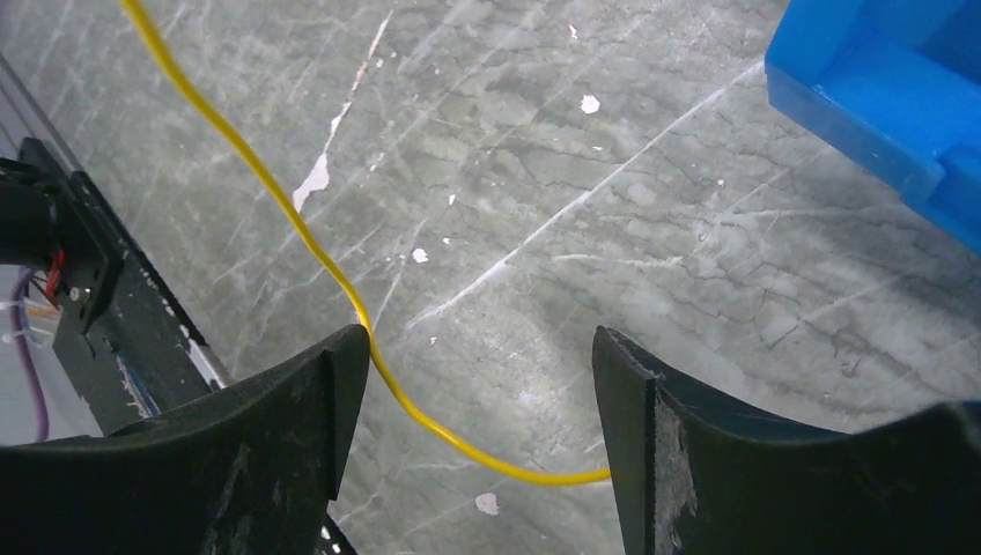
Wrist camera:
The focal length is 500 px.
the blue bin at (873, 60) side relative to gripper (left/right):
right
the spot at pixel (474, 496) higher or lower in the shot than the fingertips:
lower
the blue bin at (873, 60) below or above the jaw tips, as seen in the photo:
above
